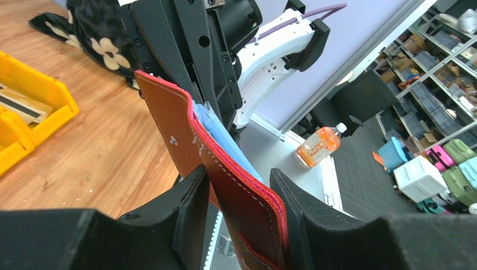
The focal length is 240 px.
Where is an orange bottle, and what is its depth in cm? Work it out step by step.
Position in the image: (320, 144)
Opposite edges: (301, 160), (344, 125)
Apparent size = √((344 - 301)² + (160 - 125)²) = 55 px
Real size ≈ 20.4 cm
Distance from the camera = focal length × real size / apparent size = 240 × 20.4 / 55 = 89.0 cm
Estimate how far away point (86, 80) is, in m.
0.625
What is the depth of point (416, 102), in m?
4.577
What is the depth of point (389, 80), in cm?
552.7
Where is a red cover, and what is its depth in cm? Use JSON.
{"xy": [252, 207], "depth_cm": 9.5}
